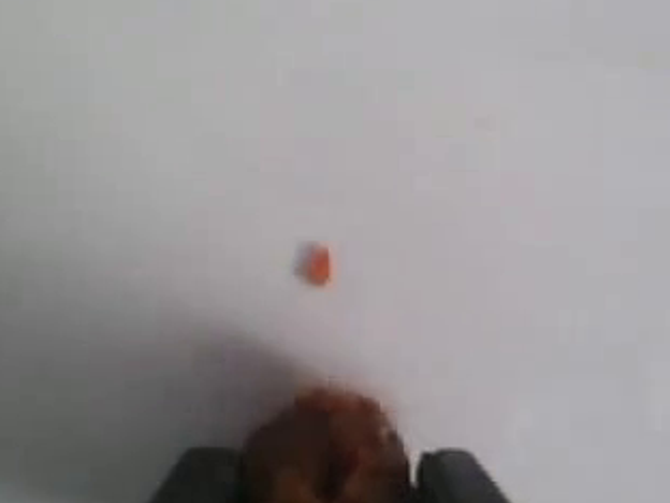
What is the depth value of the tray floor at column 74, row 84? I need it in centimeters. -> 12.0 cm.
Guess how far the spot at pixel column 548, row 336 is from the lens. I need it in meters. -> 0.126 m.
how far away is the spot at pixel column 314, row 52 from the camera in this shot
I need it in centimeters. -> 11.7 cm.
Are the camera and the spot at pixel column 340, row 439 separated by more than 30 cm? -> Nope.
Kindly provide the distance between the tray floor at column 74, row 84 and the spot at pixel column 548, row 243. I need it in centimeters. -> 5.7 cm.
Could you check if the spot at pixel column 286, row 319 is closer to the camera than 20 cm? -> Yep.
